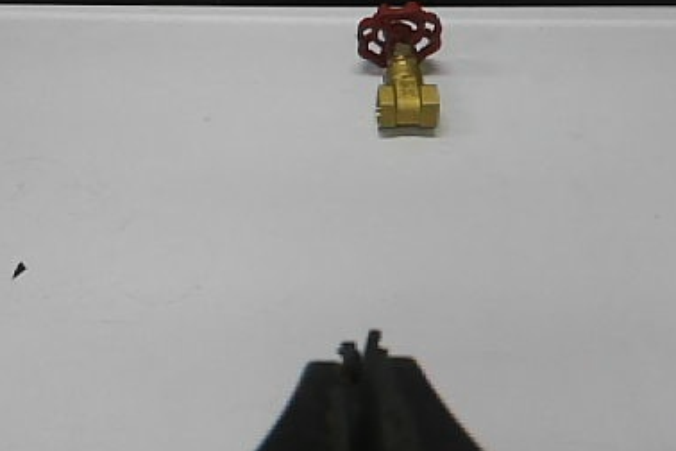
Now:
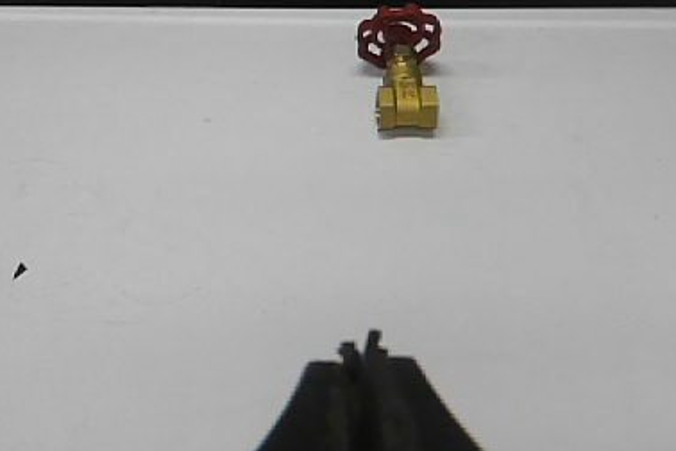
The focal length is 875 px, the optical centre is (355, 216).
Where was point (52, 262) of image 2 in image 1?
[52, 261]
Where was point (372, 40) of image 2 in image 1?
[373, 38]
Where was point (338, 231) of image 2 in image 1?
[340, 230]
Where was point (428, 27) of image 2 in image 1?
[428, 26]
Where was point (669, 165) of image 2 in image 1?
[673, 164]
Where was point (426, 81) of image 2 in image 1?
[427, 80]
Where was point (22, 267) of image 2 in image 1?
[21, 266]
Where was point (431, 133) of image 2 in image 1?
[432, 132]
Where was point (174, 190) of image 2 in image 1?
[174, 189]
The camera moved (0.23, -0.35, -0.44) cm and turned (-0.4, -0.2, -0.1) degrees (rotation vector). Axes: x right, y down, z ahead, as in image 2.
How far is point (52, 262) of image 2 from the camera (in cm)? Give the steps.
In image 1: (52, 261)
Lens distortion: small
Without the rotation = (52, 261) rotated by (0.4, 0.2, 0.1) degrees = (55, 254)
Shift in y = 254 − 262 = -8 px, too small to triangulate
Depth ≈ 42.8 cm
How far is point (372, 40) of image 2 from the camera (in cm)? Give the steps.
In image 1: (373, 38)
Lens distortion: small
Without the rotation = (373, 38) rotated by (0.4, 0.2, 0.1) degrees = (376, 32)
Shift in y = 32 − 40 = -8 px, too small to triangulate
Depth ≈ 52.8 cm
